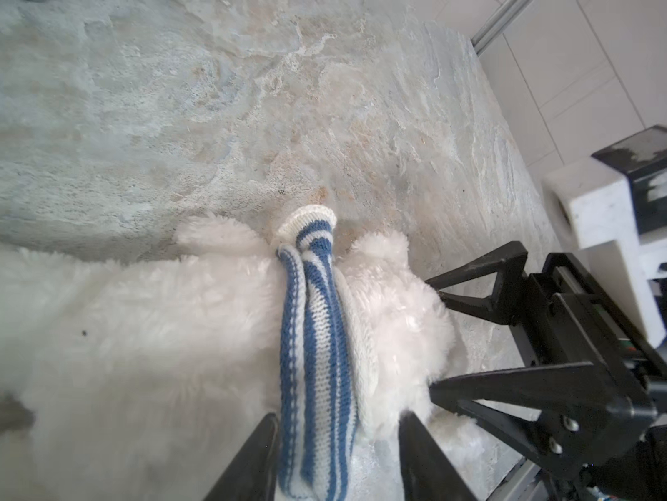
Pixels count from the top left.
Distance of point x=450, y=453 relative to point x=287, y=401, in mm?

145 millimeters

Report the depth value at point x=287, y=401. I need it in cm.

12.1 centimeters

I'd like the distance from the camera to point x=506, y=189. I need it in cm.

52.1 centimeters

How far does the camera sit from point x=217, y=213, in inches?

9.0 inches

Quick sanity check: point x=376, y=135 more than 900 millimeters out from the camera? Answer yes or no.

No

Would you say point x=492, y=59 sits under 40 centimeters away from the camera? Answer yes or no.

No

